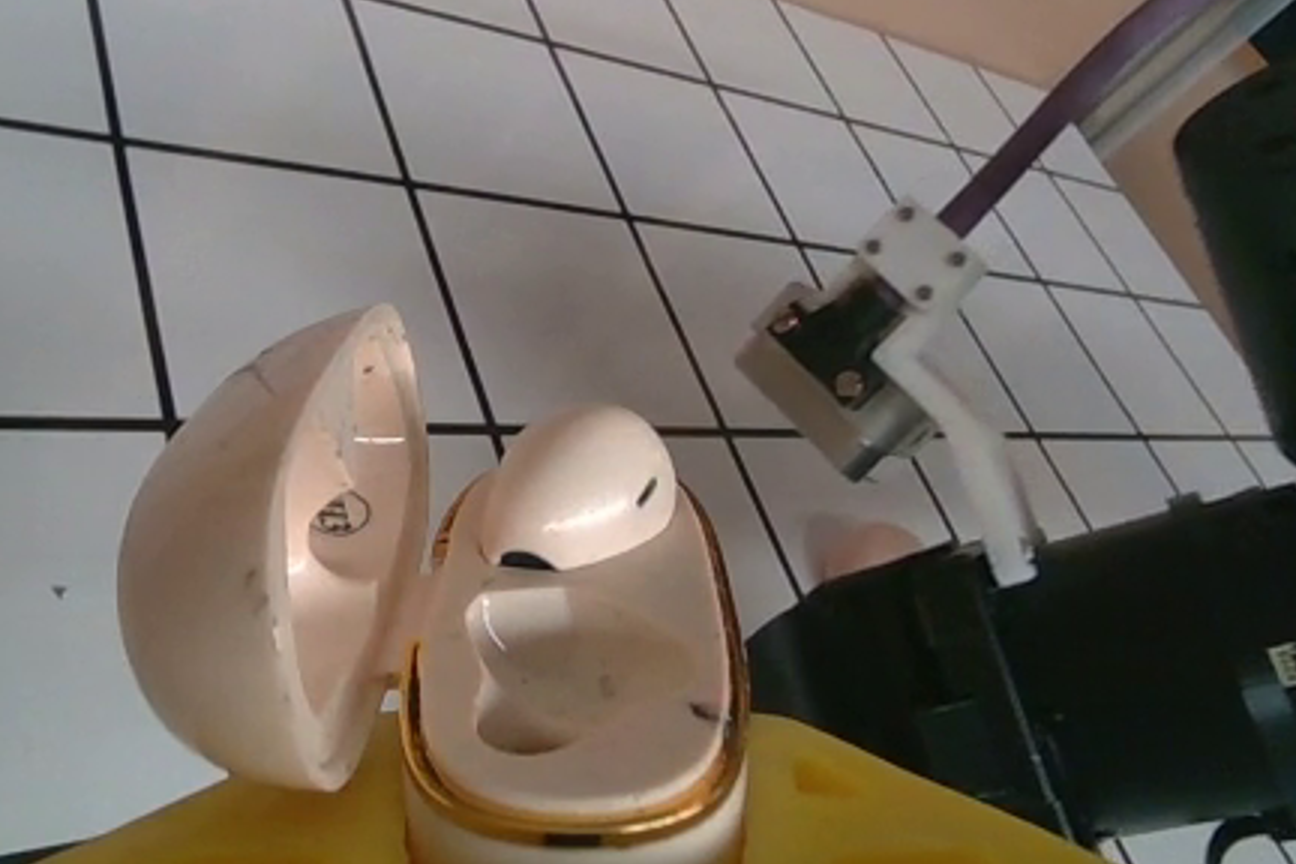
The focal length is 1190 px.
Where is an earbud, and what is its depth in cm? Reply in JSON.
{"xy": [586, 484], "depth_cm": 9.3}
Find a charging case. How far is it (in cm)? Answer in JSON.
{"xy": [571, 694], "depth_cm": 8.0}
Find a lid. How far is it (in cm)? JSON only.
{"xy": [280, 520], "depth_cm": 6.8}
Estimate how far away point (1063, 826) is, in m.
0.20
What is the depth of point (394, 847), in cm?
7.0
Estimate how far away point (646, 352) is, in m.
0.42
